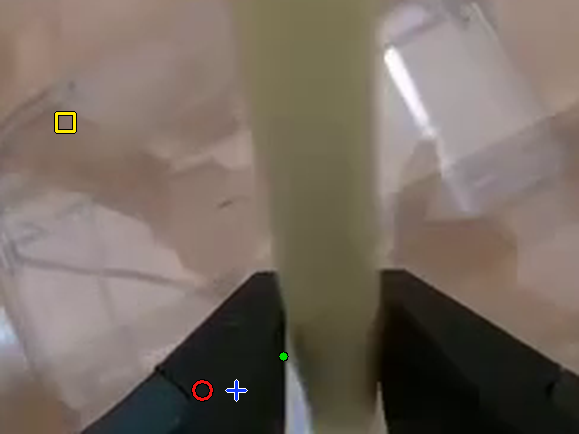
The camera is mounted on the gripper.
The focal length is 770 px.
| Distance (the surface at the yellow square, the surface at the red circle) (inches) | 6.5 |
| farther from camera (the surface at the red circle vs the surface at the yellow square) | surface at the yellow square |
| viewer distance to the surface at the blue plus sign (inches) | 2.7 |
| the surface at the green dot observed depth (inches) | 3.7 |
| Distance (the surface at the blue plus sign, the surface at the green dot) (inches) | 1.0 |
